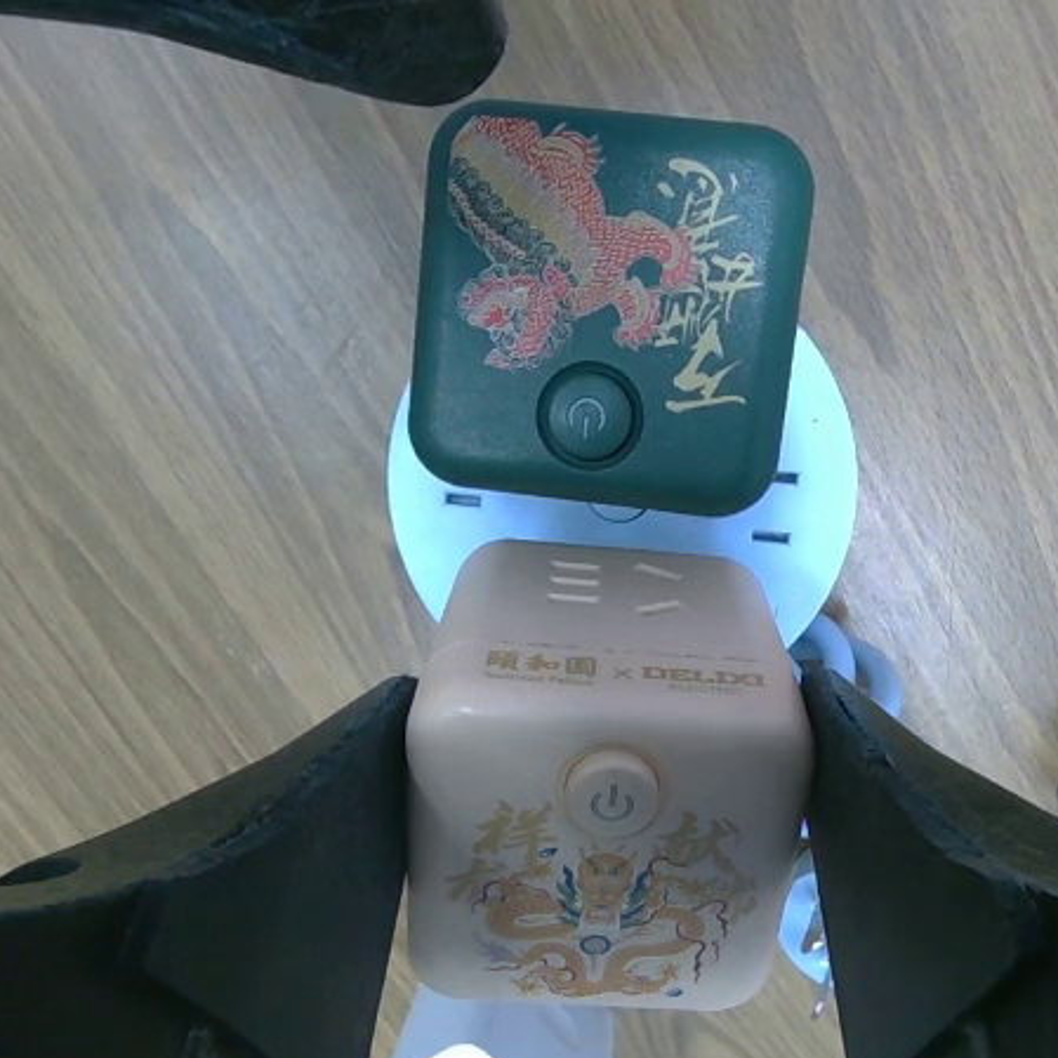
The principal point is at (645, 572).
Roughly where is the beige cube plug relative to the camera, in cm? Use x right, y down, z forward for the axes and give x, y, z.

(-0.4, 2.3, 12.2)

